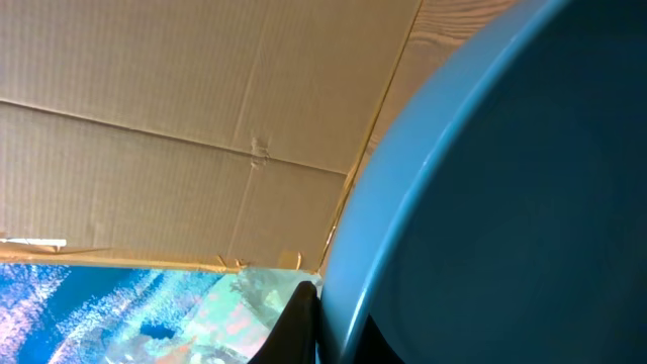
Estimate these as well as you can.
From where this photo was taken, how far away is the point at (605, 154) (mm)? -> Roughly 130 mm.
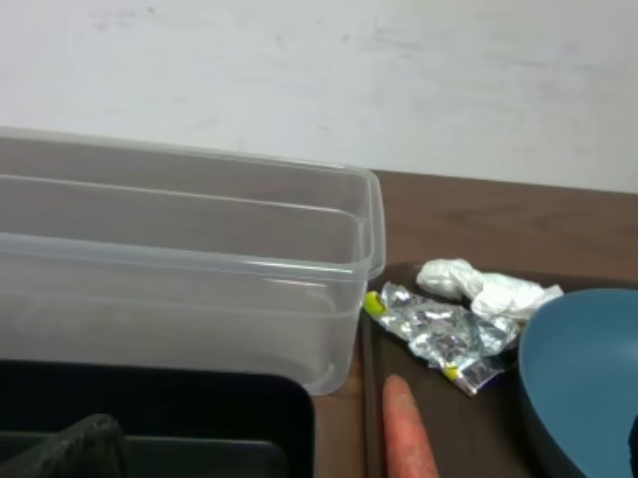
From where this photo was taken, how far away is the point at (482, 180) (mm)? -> Roughly 616 mm.
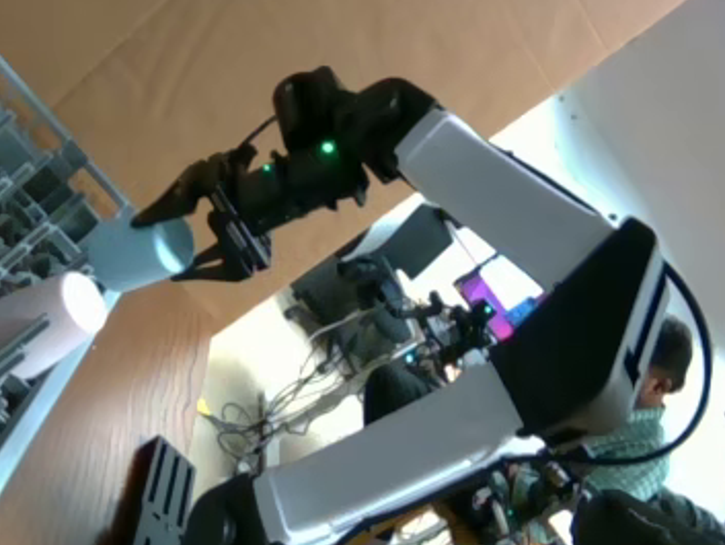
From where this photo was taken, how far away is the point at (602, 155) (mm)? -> Roughly 3854 mm.
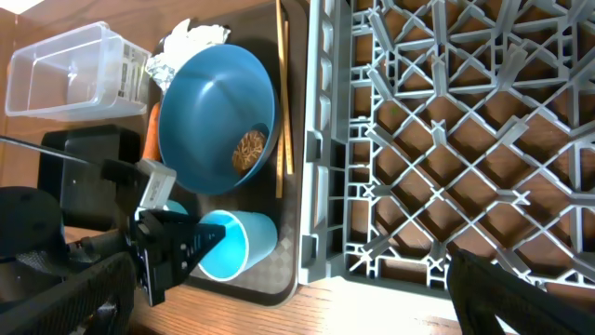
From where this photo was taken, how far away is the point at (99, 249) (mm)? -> Roughly 271 mm.
